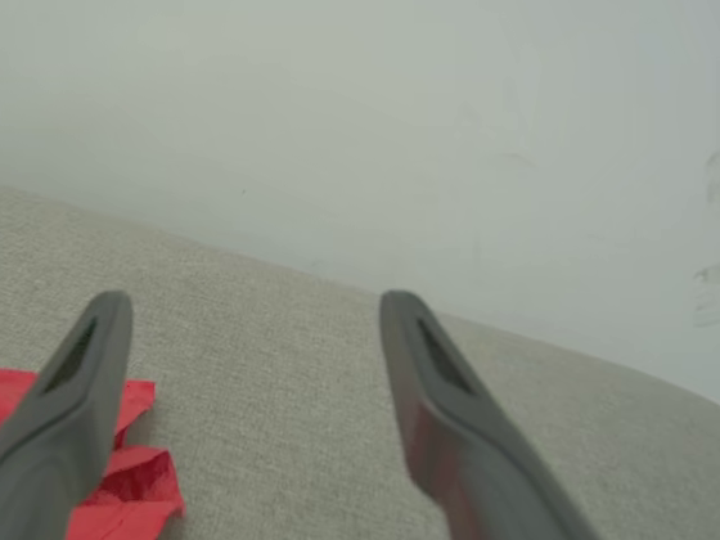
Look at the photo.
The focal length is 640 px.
Operator: Find out if the surface at (54, 288) is farther than 0.2 metres from the camera
Robot: yes
Operator: What's nearer the camera in this picture, the surface at (377, 61) or the surface at (91, 271)? Answer in a sentence.
Robot: The surface at (91, 271) is nearer.
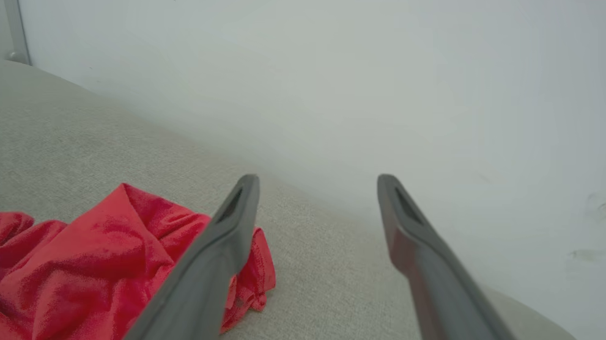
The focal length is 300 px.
Operator: Find out if the surface at (366, 14) is farther than 0.78 metres from the camera
Robot: no
Operator: What's nearer the camera in this picture, the surface at (234, 5) or the surface at (472, 103)? Answer in a sentence.
Robot: The surface at (472, 103) is nearer.
